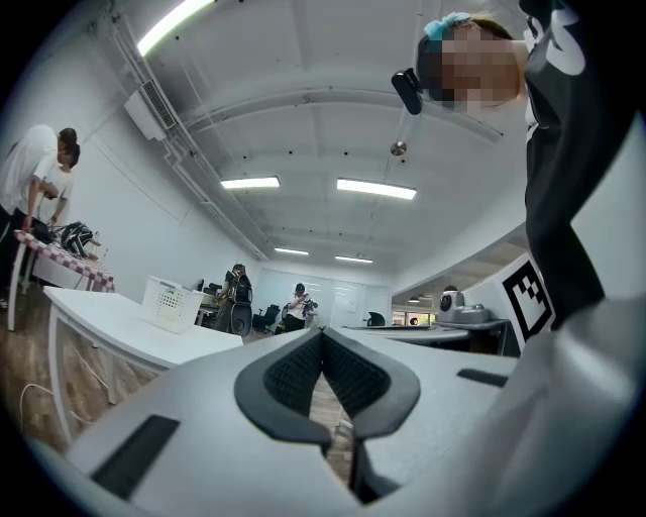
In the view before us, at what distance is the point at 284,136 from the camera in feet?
7.353

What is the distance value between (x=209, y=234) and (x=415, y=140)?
16.436 feet

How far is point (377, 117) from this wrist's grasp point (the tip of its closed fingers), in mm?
2762

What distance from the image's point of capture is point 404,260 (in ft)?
15.999

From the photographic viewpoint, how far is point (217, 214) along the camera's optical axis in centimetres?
332.4

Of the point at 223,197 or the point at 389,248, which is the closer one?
the point at 223,197

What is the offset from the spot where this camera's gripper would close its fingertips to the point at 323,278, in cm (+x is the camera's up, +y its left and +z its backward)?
(-82.0, -4.5, -562.5)

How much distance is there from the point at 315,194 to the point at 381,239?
8.978 feet

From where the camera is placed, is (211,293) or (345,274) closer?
(211,293)

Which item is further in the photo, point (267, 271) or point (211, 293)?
point (267, 271)

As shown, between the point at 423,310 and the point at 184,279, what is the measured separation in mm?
8491

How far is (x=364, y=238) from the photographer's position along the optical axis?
5004mm

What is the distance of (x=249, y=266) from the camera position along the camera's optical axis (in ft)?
18.595

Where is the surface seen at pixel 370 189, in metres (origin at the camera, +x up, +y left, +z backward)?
(0.967, -0.714, -2.067)

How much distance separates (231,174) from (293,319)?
11.915 feet

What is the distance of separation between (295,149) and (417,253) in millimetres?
4102

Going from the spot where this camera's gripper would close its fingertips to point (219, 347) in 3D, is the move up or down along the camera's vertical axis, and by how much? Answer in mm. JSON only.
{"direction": "down", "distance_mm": 389}

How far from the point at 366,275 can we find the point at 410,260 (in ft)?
5.736

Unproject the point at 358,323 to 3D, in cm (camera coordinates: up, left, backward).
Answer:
(-240.3, -128.8, -499.6)

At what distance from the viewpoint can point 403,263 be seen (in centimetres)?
491.7

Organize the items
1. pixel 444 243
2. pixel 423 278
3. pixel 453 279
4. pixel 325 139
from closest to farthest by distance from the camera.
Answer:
pixel 325 139 → pixel 444 243 → pixel 423 278 → pixel 453 279

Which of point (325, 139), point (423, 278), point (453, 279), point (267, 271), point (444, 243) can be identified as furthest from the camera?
point (267, 271)

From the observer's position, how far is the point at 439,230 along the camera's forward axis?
3.063 m

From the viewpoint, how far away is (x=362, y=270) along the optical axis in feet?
18.805

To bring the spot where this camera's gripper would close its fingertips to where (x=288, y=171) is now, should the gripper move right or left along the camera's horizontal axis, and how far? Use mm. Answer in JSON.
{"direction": "left", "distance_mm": 734}

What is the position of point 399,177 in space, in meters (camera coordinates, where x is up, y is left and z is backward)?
(1.543, -1.520, -2.624)

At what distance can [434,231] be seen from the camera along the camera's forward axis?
3.276 metres
